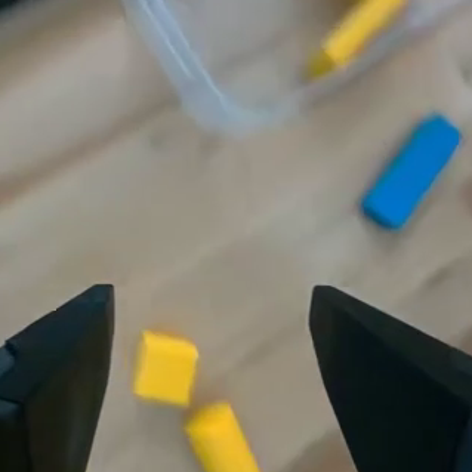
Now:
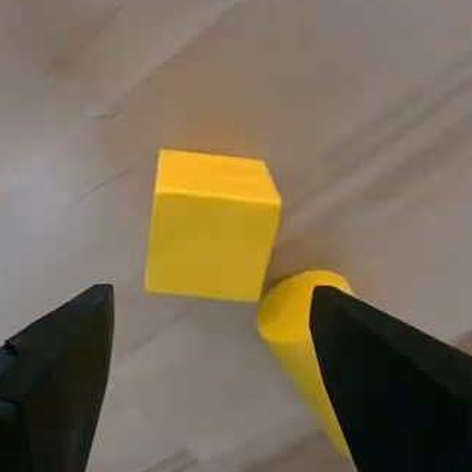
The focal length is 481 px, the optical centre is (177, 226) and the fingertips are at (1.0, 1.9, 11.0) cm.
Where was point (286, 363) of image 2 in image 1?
[198, 451]
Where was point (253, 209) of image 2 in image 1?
[185, 358]
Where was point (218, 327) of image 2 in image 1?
[160, 425]
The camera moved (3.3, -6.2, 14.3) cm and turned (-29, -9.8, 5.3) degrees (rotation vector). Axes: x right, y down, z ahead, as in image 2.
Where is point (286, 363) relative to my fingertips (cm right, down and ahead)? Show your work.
Match in image 1: (198, 451)
Lens distortion: small
With the camera's turn undone = (198, 451) rotated by (29, 9.8, -5.3) degrees = (286, 188)
Parallax in y = 188 - 363 = -175 px
Pixels from centre = 188 - 226 = -38 px
Depth = (focal length * move down - pixels from centre * move ahead) / parallax = (481 * (-6.2) - (-38) * 14.3) / (-175) = (-2982.2 - (-543.4)) / (-175) = -2438.8 / (-175) = 13.9 cm
Right of the camera = (x - centre x) * depth / focal length = (286 - 177) * 13.9 / 481 = 3.1 cm
Down from the camera = (y - centre y) * depth / focal length = (363 - 226) * 13.9 / 481 = 4.0 cm
Offset = (right, down, depth) - fingertips = (3.1, 4.0, 13.9) - (1.0, 1.9, 11.0) = (2.1, 2.1, 2.9) cm
Between the fingers? no
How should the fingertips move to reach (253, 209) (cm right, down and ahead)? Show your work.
Match in image 1: (185, 358)
Lens distortion: small
With the camera's turn undone = (185, 358) rotated by (29, 9.8, -5.3) degrees = (271, 104)
Parallax in y = 104 - 209 = -105 px
Pixels from centre = 104 - 226 = -122 px
Depth = (focal length * move down - pixels from centre * move ahead) / parallax = (481 * (-6.2) - (-122) * 14.3) / (-105) = (-2982.2 - (-1744.6)) / (-105) = -1237.6 / (-105) = 11.8 cm
Right of the camera = (x - centre x) * depth / focal length = (253 - 177) * 11.8 / 481 = 1.9 cm
Down from the camera = (y - centre y) * depth / focal length = (209 - 226) * 11.8 / 481 = -0.4 cm
Offset = (right, down, depth) - fingertips = (1.9, -0.4, 11.8) - (1.0, 1.9, 11.0) = (0.9, -2.3, 0.8) cm
Between the fingers? no
